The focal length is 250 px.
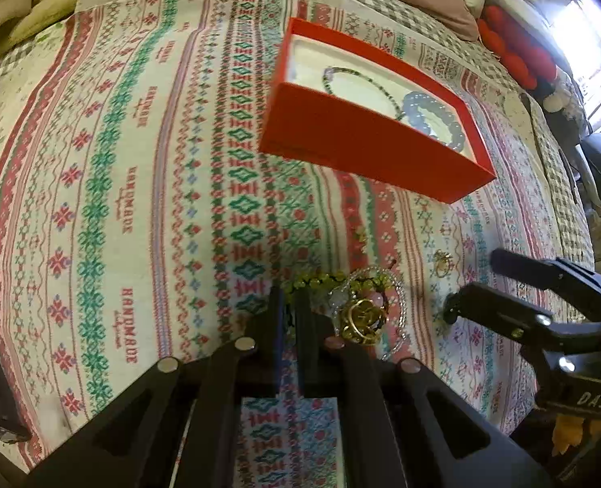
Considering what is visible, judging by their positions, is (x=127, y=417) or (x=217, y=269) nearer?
(x=127, y=417)

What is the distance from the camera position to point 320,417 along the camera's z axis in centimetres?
11.5

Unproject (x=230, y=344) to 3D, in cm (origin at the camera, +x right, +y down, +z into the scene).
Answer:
(-2.3, 3.4, 7.7)

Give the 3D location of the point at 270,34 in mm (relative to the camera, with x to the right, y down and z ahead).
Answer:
(-28, -219, 191)

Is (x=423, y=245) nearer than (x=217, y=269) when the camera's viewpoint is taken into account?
No

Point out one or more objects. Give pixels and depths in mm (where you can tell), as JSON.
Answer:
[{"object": "green bead bracelet", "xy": [318, 279]}, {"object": "patterned cloth", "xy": [136, 180], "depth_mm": 115}, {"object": "clear bead bracelet", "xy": [397, 301]}, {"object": "red box", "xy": [362, 148], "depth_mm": 137}]

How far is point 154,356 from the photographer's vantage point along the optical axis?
10.0 cm

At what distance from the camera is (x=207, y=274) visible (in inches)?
4.62

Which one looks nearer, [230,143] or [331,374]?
[331,374]

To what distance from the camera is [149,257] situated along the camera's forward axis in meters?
0.11

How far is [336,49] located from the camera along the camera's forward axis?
0.467 feet

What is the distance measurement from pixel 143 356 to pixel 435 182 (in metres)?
0.22

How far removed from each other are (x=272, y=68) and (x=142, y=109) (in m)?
0.11

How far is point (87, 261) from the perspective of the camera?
9.8 cm

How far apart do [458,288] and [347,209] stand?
0.392 ft

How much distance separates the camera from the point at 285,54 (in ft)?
0.35

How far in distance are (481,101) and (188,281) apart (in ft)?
1.65

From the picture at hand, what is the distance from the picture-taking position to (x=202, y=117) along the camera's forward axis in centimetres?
13.5
